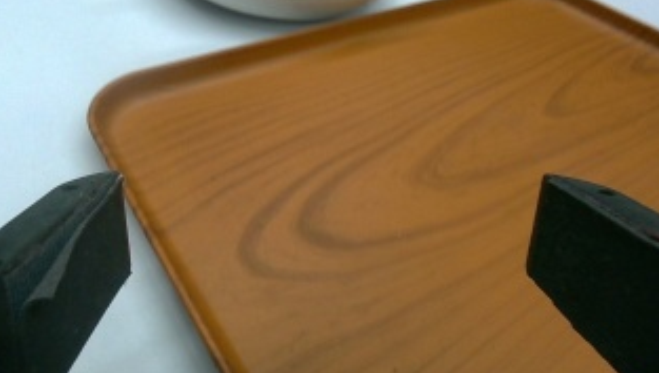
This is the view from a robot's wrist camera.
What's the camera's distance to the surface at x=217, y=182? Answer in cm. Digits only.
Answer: 19.6
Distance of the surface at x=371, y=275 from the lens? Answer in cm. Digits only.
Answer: 17.9
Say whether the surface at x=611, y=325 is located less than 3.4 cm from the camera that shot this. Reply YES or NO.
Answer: NO
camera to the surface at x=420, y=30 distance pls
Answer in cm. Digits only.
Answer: 31.8
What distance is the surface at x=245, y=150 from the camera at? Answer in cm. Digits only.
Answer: 21.1
